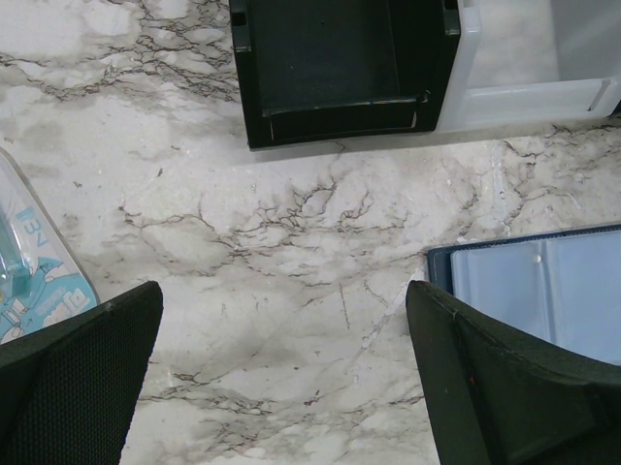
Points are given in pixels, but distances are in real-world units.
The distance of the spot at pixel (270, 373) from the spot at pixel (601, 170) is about 28 cm.
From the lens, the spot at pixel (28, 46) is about 28 cm away.
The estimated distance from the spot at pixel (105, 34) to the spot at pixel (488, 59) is 27 cm.
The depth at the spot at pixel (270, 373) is 29 cm.
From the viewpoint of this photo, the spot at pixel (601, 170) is 31 cm away.
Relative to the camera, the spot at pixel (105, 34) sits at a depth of 28 cm.
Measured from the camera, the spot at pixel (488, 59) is 30 cm away.
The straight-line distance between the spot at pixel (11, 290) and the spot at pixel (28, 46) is 16 cm.
